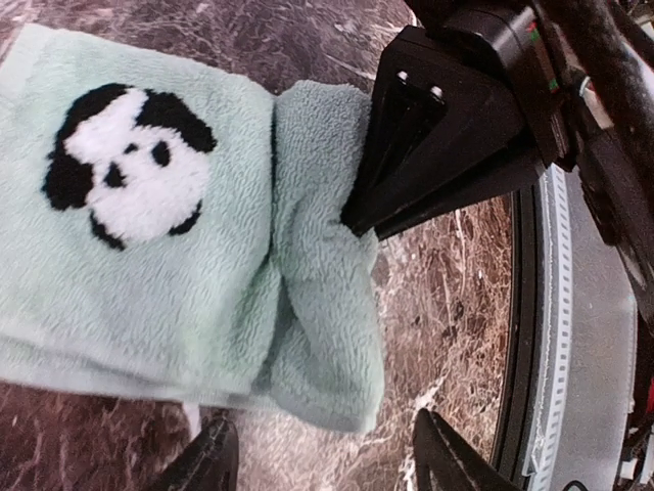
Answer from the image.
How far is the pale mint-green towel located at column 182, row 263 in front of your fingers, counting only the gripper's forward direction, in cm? about 3.7 centimetres
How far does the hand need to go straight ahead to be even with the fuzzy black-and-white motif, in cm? about 4.8 centimetres
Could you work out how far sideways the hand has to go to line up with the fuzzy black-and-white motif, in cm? left by 6.8 centimetres
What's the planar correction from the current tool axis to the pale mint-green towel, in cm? left by 4.8 centimetres; up by 3.7 centimetres
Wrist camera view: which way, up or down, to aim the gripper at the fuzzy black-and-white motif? up
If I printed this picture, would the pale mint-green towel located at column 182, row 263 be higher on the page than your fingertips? yes
